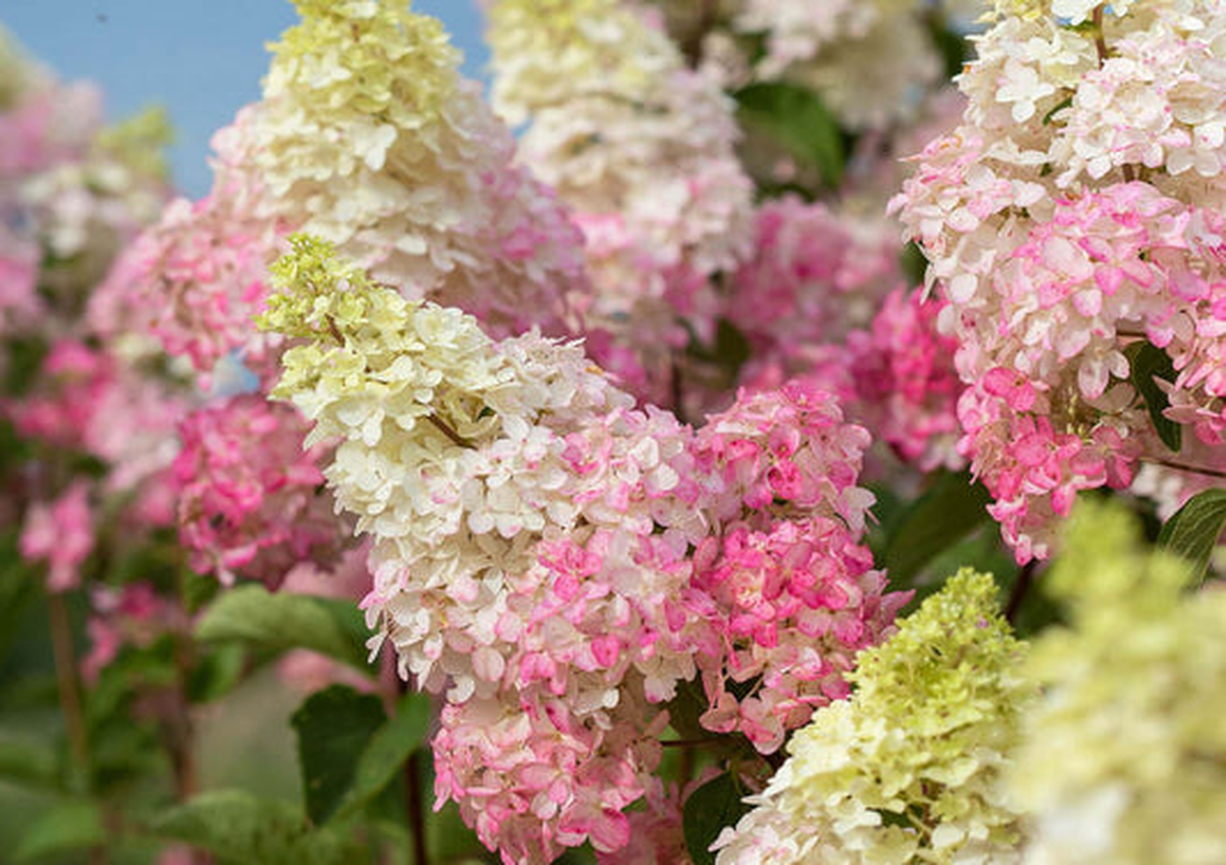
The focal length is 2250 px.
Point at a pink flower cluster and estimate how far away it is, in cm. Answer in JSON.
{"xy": [783, 562], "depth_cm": 84.5}
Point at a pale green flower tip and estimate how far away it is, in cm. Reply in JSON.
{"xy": [939, 629], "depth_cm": 77.0}
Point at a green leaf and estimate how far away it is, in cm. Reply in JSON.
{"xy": [288, 624], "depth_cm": 116.6}
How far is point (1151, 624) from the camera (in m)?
0.590
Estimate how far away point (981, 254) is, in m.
0.885
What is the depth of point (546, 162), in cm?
130.7
